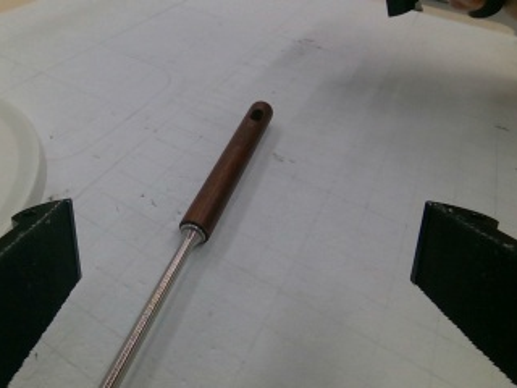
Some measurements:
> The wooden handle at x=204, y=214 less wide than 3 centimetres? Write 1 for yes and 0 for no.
1
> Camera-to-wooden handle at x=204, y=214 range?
about 18.6 centimetres
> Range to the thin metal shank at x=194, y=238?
about 18.2 centimetres
